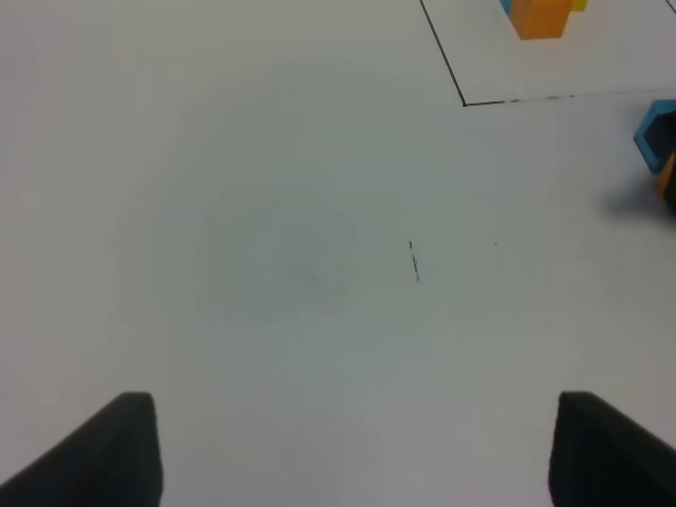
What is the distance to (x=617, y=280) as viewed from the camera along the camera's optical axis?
1.432ft

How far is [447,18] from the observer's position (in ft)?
1.99

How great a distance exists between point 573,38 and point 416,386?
0.39 m

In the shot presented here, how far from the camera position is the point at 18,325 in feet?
1.30

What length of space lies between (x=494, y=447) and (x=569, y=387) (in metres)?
0.06

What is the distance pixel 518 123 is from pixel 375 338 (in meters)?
0.24

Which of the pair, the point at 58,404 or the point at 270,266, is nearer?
the point at 58,404

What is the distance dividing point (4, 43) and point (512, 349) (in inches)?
19.32

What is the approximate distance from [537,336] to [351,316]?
11.8cm

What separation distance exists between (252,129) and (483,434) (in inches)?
11.40

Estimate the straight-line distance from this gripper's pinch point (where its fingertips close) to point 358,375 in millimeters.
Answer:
266

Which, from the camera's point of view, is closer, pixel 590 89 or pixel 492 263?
pixel 492 263

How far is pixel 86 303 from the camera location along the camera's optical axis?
40.8 cm

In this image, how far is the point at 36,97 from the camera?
0.52 meters

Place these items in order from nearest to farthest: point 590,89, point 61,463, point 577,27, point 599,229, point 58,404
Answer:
point 61,463 < point 58,404 < point 599,229 < point 590,89 < point 577,27

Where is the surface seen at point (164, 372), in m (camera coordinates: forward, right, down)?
(0.383, -0.107, 0.068)

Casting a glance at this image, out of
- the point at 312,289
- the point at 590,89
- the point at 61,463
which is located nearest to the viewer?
the point at 61,463

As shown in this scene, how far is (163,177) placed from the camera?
474mm

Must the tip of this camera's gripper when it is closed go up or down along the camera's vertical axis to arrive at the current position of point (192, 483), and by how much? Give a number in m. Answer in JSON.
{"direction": "down", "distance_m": 0.090}

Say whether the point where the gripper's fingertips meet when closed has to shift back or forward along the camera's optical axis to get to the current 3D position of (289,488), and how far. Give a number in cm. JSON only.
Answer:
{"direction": "forward", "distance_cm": 22.2}

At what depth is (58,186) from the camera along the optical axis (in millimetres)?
465

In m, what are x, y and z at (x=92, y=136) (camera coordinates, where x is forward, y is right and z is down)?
(0.496, -0.193, -0.093)

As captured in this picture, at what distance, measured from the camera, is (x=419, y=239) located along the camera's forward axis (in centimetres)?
45.1

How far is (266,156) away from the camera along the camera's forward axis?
0.49 m

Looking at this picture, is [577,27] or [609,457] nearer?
[609,457]

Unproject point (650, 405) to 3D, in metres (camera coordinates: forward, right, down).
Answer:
(0.383, 0.181, 0.087)

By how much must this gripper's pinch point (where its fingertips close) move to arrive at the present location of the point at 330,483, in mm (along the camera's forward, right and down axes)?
(225, -11, 92)
